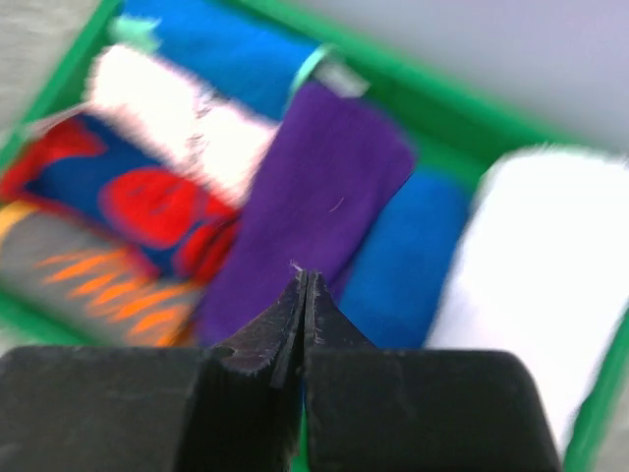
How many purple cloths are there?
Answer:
There is one purple cloth.
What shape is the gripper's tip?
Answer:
Pointed, tapering upward
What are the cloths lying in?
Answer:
A green bin
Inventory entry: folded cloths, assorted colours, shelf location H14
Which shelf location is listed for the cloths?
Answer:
Shelf location H14
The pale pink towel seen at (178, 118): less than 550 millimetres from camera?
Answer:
yes
